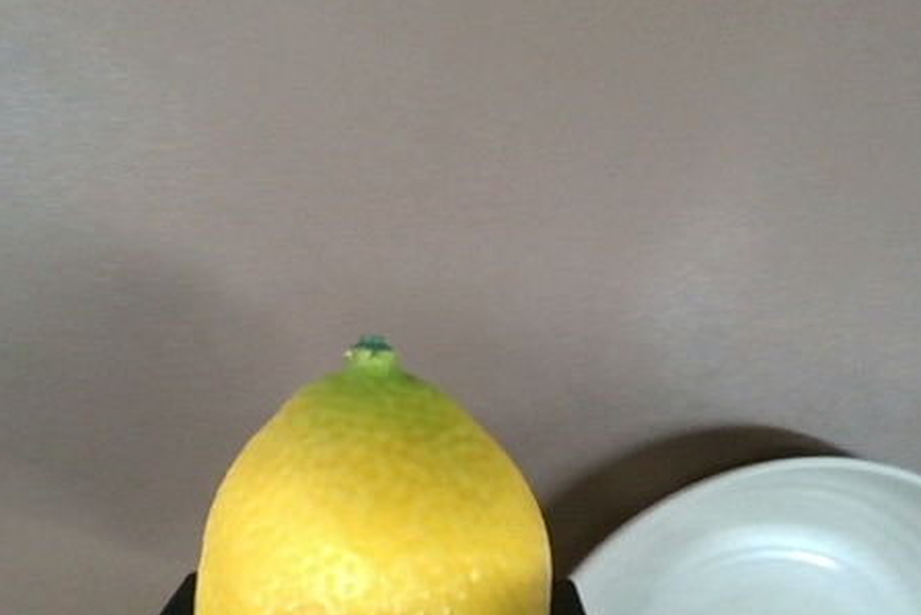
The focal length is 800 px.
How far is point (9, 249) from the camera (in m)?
0.236
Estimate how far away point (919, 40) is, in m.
0.262
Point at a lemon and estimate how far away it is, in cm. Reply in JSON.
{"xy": [375, 585], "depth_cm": 12.0}
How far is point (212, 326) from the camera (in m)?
0.246
